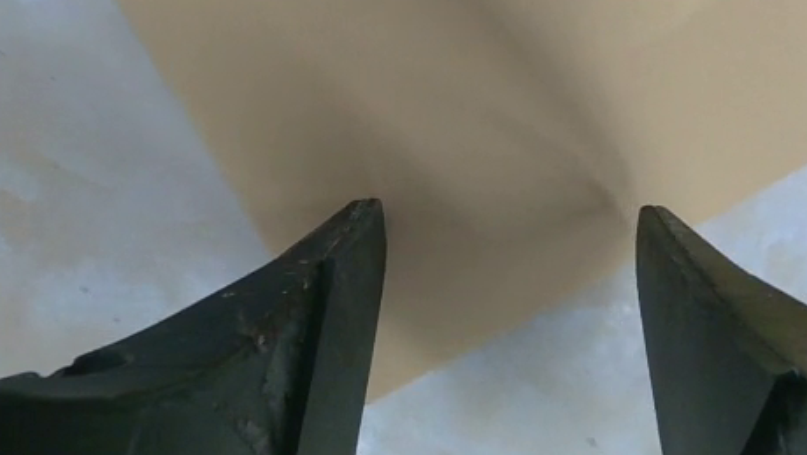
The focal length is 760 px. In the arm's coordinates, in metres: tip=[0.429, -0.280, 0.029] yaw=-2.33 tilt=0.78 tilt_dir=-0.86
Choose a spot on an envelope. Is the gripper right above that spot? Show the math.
Envelope: at (557, 36)
Spot straight below the gripper: (501, 217)
Gap right in the picture ≈ 0.011 m
Gap up in the picture ≈ 0.038 m
Picture right, in the arm's axes = (cos(yaw), sin(yaw)) = (cos(-2.33), sin(-2.33)) = (-0.688, -0.725)
Picture up, in the arm's axes = (-sin(yaw), cos(yaw)) = (0.725, -0.688)
Move = gap right × picture right + gap up × picture up = 0.011 × (-0.688, -0.725) + 0.038 × (0.725, -0.688) = (0.020, -0.034) m
New position = tip + move = (0.429, -0.280) + (0.020, -0.034) = (0.449, -0.314) m
Distance to move = √(0.020² + (-0.034)²) = 0.039 m
Lined up (within 0.02 m)? 0.039 ≥ 0.02, so no
